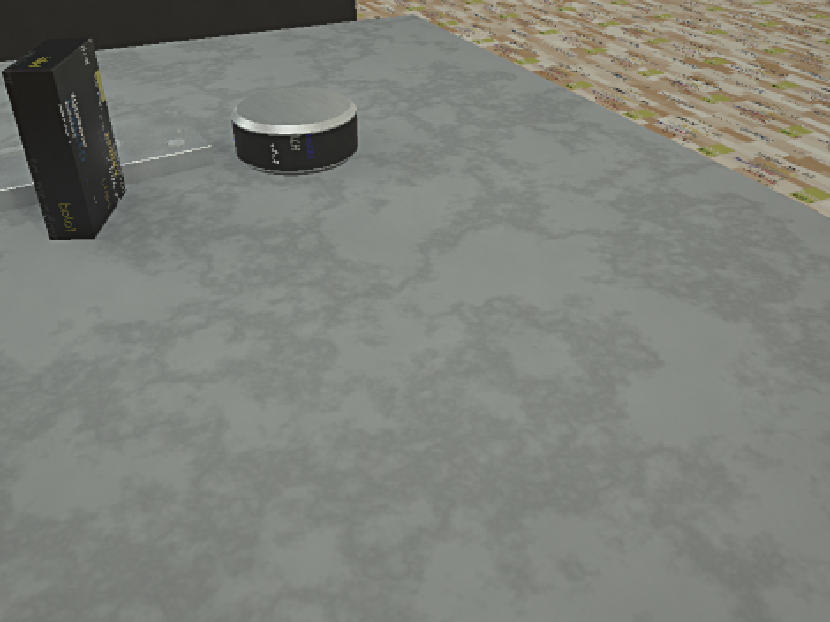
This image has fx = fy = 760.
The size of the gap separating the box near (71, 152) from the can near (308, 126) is 7.6 centimetres.
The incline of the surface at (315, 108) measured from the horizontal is 0 degrees.
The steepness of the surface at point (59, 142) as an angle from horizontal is 90 degrees.
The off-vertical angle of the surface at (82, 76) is 0 degrees.
